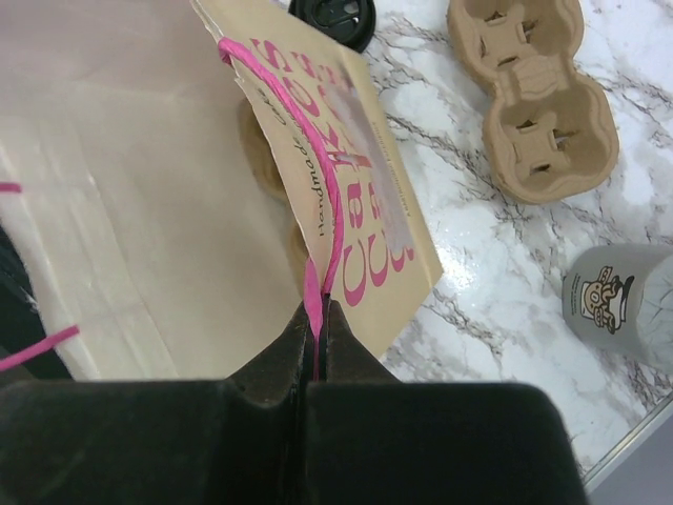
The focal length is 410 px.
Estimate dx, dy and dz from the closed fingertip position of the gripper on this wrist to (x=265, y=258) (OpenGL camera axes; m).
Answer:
(-0.058, 0.017, -0.210)

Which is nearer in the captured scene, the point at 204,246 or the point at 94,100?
the point at 94,100

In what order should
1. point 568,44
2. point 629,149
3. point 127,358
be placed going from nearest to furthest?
point 127,358 < point 568,44 < point 629,149

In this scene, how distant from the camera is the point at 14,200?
196 millimetres

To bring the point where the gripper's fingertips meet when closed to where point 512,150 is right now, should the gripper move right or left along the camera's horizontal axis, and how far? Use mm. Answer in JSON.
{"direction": "right", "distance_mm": 160}

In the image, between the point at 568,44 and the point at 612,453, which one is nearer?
the point at 568,44

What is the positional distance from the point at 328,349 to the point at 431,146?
0.365m

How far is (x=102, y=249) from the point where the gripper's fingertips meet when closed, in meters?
0.154

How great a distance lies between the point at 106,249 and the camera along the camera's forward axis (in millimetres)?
234

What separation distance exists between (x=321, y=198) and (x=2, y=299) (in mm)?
469

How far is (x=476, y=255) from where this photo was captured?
1.391 ft

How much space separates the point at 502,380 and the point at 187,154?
0.369 metres

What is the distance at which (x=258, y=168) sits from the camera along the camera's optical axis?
36.8 centimetres

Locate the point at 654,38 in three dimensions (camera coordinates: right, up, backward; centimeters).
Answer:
(31.6, 21.7, -41.0)

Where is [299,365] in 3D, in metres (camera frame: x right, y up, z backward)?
(-0.009, -0.024, -0.088)

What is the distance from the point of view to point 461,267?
0.425 meters

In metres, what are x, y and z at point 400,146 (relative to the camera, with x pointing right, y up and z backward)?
(0.062, 0.111, -0.424)

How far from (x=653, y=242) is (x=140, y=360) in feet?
1.559

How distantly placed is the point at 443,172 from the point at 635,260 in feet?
0.609

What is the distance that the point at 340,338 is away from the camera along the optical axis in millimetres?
105

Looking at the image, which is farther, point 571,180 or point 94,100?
point 571,180

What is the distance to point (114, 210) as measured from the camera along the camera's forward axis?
9.73 inches

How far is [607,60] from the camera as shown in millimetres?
412

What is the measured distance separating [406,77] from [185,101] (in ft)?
0.733

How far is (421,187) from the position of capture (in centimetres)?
42.4

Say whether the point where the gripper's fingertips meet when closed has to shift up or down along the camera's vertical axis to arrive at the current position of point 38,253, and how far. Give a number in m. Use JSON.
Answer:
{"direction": "up", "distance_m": 0.020}

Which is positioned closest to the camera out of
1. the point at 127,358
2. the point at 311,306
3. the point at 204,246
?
the point at 311,306
